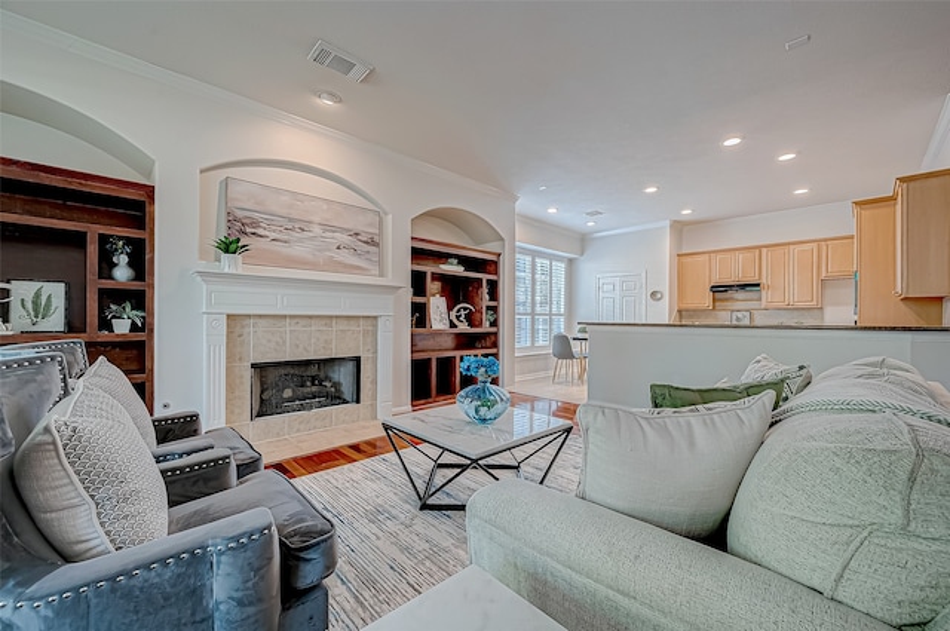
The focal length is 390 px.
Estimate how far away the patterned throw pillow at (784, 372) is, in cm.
161.8
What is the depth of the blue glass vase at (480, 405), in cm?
237.7
